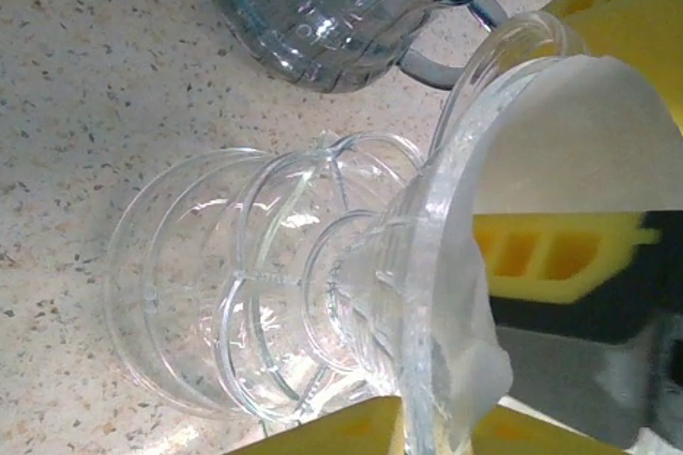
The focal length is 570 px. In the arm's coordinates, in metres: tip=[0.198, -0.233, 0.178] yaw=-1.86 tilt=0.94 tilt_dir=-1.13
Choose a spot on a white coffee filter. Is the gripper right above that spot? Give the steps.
White coffee filter: at (584, 142)
Spot straight below the gripper: (113, 341)
Offset right in the image ≈ 0.051 m
Offset up in the image ≈ 0.056 m
Image right, in the arm's axes = (cos(yaw), sin(yaw)) = (cos(-1.86), sin(-1.86)) = (-0.285, -0.958)
Image up, in the arm's axes = (-sin(yaw), cos(yaw)) = (0.958, -0.285)
Move = offset right × image right + offset up × image up = 0.051 × (-0.285, -0.958) + 0.056 × (0.958, -0.285) = (0.039, -0.065) m
Target = tip + move = (0.198, -0.233) + (0.039, -0.065) = (0.237, -0.298) m
Length of the move = √(0.039² + (-0.065)²) = 0.076 m
Lined up (within 0.02 m)? 0.076 ≥ 0.02, so no
